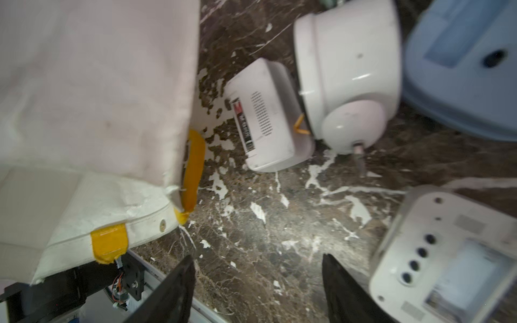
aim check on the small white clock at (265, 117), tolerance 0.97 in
No.
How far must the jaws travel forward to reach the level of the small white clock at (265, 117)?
Approx. 10.3 cm.
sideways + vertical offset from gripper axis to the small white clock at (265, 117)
0.7 cm right, 4.8 cm up.
